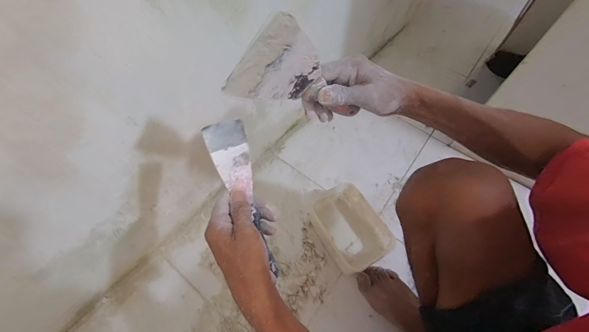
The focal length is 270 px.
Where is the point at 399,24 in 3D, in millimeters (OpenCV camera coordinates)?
(448, -599, 1137)

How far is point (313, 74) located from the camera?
298mm

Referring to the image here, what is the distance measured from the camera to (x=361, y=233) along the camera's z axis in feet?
2.253

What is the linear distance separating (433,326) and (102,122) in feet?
1.928

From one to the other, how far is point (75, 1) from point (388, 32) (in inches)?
46.07

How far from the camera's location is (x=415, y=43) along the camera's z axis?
3.867 feet

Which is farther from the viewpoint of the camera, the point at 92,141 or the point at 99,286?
the point at 99,286

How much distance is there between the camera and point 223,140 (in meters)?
0.322

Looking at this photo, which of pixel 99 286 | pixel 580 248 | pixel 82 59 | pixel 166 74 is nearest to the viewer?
pixel 580 248

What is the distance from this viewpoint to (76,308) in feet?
1.732

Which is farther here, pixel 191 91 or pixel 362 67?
pixel 191 91

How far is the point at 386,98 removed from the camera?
31.7 centimetres

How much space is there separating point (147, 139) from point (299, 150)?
466mm

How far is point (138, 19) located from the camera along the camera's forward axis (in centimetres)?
32.5

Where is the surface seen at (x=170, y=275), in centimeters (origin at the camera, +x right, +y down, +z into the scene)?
(-28.6, 25.2, 61.7)

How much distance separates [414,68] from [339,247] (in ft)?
2.928

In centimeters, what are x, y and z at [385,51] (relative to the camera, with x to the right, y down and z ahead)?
(39.6, -49.5, 116.1)

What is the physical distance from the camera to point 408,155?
84.9 cm

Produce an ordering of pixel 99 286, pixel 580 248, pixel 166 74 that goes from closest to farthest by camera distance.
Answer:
pixel 580 248
pixel 166 74
pixel 99 286

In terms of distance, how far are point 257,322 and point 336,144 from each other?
64.6 centimetres

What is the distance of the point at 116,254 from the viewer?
0.539 meters

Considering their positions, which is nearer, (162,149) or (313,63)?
(313,63)

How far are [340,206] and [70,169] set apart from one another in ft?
1.892
